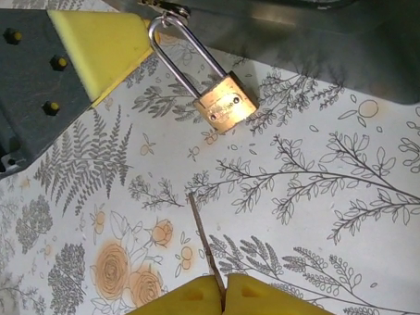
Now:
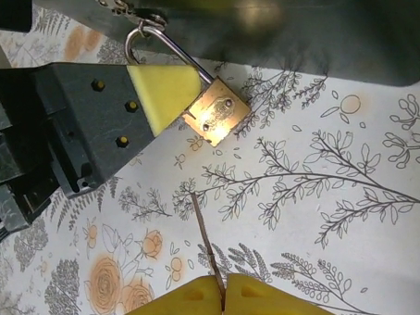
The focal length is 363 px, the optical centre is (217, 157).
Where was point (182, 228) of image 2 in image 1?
[194, 218]
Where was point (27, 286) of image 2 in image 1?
[29, 268]
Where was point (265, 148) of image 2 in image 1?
[281, 146]
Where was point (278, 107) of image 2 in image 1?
[296, 106]
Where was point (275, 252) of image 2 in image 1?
[287, 246]
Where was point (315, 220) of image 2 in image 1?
[329, 218]
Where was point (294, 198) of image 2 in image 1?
[308, 195]
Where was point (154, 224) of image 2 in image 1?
[165, 213]
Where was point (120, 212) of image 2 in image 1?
[130, 200]
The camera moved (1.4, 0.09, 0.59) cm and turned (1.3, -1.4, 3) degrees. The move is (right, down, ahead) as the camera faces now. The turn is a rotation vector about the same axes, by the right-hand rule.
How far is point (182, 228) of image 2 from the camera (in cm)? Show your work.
In image 1: (194, 218)
Lens distortion: small
With the camera's turn undone = (194, 218) rotated by (-1.3, 1.4, -3) degrees = (206, 227)
Parallax in x = 206 - 182 = 24 px
Pixels from centre = 206 - 217 = -11 px
Depth = (focal length * move right - pixels from centre * move ahead) / parallax = (363 * 1.4 - (-11) * 0.59) / 24 = (508.2 - (-6.49)) / 24 = 514.69 / 24 = 21.4 cm
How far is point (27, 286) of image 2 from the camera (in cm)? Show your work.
In image 1: (29, 268)
Lens distortion: small
With the camera's turn undone = (29, 268) rotated by (-1.3, 1.4, -3) degrees = (45, 285)
Parallax in x = 45 - 27 = 18 px
Pixels from centre = 45 - 217 = -172 px
Depth = (focal length * move right - pixels from centre * move ahead) / parallax = (363 * 1.4 - (-172) * 0.59) / 18 = (508.2 - (-101.48)) / 18 = 609.68 / 18 = 33.9 cm
